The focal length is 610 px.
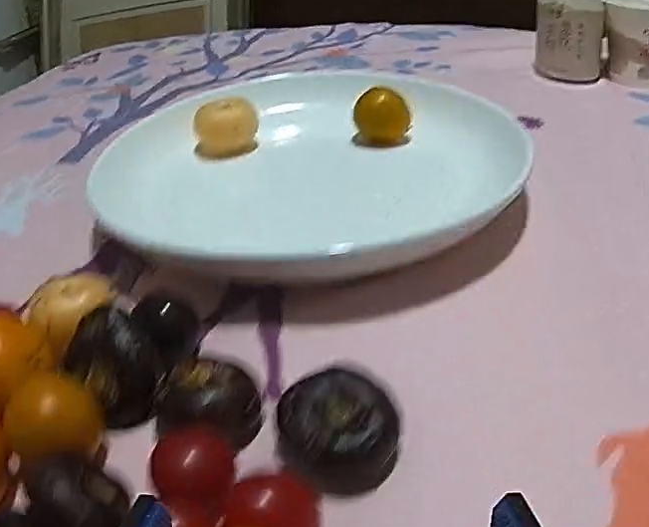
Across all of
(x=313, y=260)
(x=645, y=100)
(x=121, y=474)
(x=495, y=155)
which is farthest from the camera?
(x=645, y=100)

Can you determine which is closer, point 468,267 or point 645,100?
point 468,267

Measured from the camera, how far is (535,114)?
1.547ft

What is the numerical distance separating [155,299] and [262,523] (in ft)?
0.40

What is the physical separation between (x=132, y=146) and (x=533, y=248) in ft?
0.85

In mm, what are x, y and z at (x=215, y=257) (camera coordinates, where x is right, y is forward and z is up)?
(-46, 257, 3)

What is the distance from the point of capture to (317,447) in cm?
19.2

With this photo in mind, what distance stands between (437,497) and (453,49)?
0.54 metres

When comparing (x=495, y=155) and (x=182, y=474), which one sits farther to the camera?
(x=495, y=155)

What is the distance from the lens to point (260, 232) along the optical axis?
1.070ft

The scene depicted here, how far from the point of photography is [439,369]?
0.790ft

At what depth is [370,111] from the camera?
0.38 metres

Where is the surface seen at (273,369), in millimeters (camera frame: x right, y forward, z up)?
(-21, 248, -43)

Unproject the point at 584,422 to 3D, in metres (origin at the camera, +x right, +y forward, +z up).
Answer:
(0.098, 0.210, -0.058)

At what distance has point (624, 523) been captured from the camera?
17.1cm

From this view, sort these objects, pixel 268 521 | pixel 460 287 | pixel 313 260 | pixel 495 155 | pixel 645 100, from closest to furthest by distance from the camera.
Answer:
pixel 268 521 < pixel 313 260 < pixel 460 287 < pixel 495 155 < pixel 645 100

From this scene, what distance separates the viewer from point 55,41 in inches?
61.90

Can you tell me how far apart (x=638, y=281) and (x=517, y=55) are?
405mm

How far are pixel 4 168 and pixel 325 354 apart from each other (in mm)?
363

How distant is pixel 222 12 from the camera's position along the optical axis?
4.682ft

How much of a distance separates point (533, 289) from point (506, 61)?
15.43 inches

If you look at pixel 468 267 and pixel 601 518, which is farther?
pixel 468 267

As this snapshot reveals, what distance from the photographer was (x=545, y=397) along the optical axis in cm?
22.2
